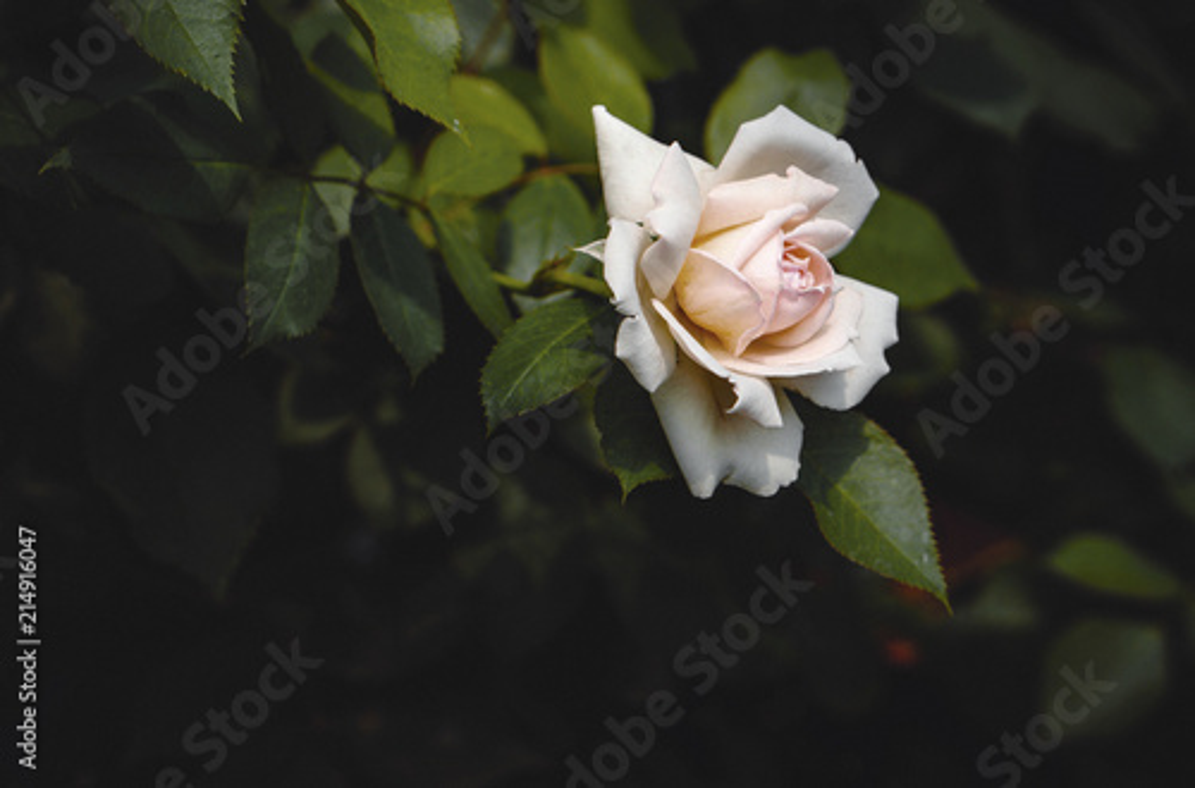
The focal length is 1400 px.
The width across the white rose flower works out to 3.1 in.
The white rose flower lies at roughly 11.8 in from the camera.
